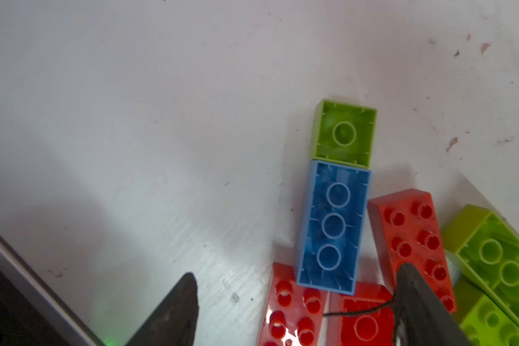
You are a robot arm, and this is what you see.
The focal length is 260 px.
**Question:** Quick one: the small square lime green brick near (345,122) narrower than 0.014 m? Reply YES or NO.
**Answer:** NO

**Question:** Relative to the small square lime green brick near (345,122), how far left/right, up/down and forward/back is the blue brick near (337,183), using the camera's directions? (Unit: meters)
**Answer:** left 0.00, down 0.03, back 0.00

